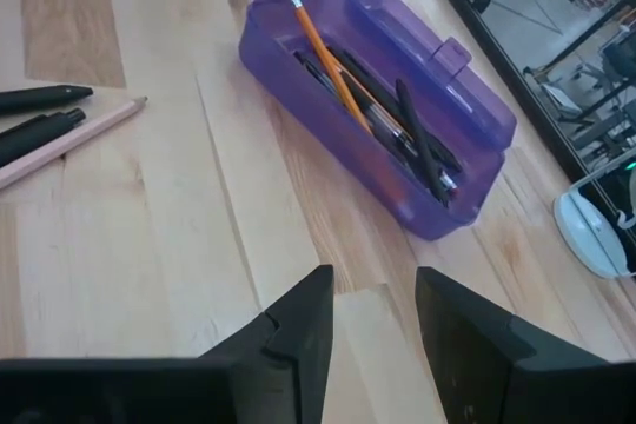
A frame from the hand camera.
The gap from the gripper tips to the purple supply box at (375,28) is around 12.1in.
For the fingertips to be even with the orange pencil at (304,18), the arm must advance 8.5in.
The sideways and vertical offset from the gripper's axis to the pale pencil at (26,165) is 6.0in left and 0.7in up.
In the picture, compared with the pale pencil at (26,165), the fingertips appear lower.
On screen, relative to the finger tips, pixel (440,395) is lower.
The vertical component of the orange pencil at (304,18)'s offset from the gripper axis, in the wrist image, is 3.7in up.
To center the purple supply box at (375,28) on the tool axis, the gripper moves 0.8in right and 3.7in up.
